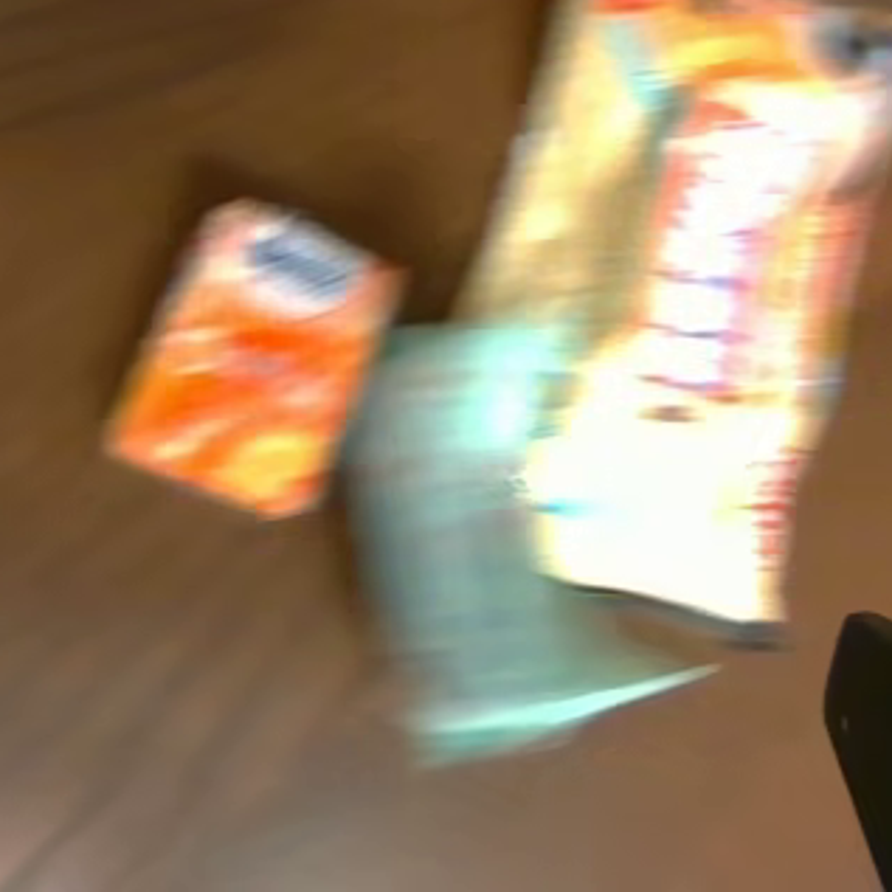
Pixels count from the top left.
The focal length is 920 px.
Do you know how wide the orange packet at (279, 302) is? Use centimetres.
5.7 cm

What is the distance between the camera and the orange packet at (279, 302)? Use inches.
9.7 in

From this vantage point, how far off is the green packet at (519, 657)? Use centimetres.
27.3 cm

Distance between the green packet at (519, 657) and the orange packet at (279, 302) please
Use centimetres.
12.8 cm

